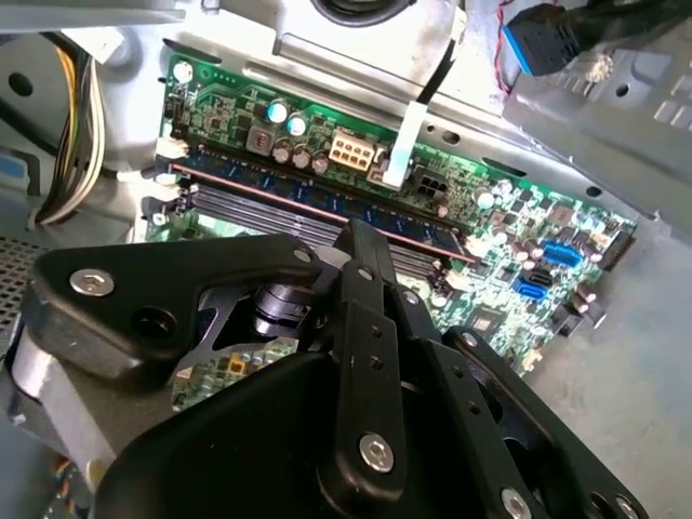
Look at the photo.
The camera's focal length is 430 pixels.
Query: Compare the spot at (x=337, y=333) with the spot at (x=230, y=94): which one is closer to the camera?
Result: the spot at (x=337, y=333)
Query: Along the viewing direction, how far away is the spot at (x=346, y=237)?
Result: approximately 150 mm
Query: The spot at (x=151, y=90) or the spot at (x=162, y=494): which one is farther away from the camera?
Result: the spot at (x=151, y=90)
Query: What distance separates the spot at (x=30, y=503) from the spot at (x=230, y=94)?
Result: approximately 210 mm
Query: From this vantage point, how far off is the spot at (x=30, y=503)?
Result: approximately 198 mm
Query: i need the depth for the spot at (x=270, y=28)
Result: approximately 188 mm
